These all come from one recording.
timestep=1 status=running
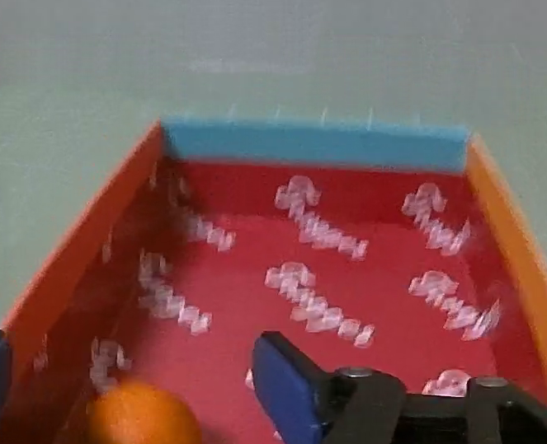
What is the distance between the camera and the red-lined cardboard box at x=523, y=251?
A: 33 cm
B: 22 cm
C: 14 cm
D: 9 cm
B
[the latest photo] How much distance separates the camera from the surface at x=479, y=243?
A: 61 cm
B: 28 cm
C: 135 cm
B
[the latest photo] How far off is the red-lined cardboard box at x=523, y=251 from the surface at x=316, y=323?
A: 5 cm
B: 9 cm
B
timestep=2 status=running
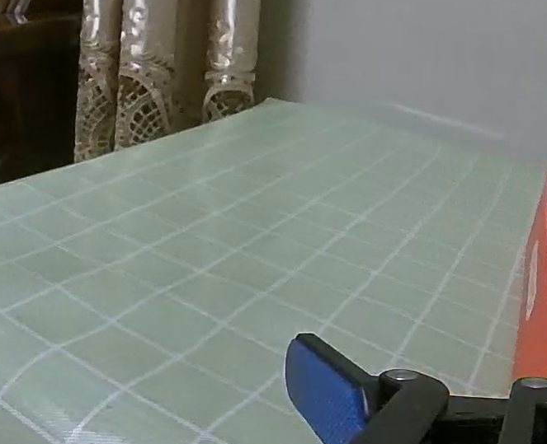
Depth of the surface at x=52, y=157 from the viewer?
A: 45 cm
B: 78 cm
B
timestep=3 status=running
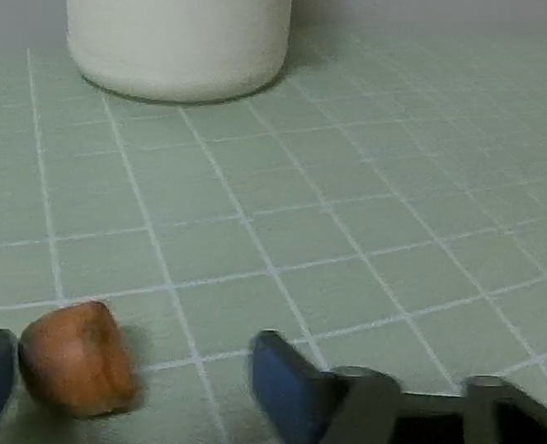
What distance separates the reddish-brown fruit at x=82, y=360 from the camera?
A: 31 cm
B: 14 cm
B
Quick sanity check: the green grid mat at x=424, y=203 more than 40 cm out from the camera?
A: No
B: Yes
A
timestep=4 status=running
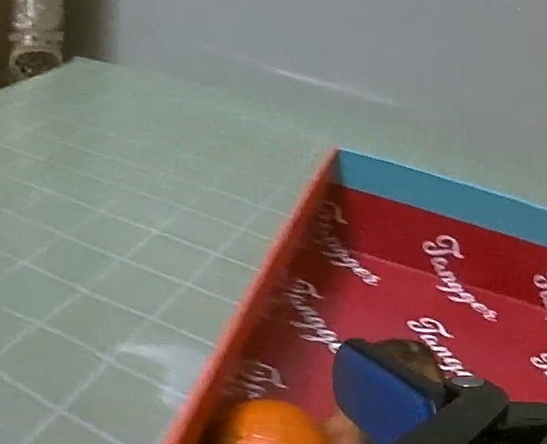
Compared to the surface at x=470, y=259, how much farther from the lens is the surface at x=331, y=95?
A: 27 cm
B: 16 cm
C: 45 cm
A
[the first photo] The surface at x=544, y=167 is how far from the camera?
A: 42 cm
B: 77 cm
A
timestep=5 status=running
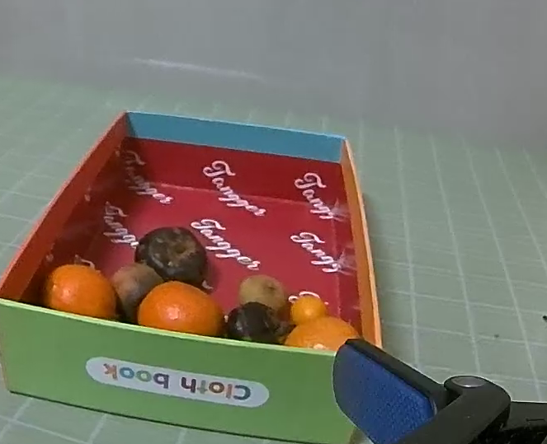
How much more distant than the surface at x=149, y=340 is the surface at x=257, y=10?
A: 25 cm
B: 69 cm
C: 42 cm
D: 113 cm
C
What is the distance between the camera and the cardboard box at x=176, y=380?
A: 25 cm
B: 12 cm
A
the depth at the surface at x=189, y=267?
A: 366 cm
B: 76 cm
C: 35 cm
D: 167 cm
C
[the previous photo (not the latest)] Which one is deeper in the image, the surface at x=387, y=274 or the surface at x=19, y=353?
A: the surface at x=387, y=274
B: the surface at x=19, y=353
A
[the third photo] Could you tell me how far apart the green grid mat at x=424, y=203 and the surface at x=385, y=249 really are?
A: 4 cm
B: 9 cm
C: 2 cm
A
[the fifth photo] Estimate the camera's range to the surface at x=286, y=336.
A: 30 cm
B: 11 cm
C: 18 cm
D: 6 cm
A
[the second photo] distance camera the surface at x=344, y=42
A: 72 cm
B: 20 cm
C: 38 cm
A
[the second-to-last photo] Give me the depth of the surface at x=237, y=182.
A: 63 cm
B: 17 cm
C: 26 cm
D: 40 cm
D
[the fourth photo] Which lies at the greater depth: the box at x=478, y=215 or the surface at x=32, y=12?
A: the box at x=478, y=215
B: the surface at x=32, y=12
B
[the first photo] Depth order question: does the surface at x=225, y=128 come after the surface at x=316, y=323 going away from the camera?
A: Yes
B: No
A
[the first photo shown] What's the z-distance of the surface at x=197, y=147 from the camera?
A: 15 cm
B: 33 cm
B
